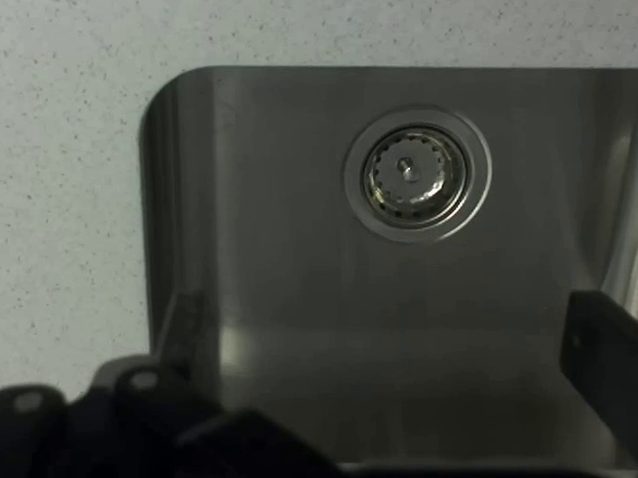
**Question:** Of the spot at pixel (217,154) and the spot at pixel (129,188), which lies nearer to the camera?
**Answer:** The nearer one is the spot at pixel (129,188).

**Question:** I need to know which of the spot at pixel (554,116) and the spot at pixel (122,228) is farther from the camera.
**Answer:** The spot at pixel (554,116) is further.

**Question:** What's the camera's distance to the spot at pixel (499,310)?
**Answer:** 59.2 centimeters.

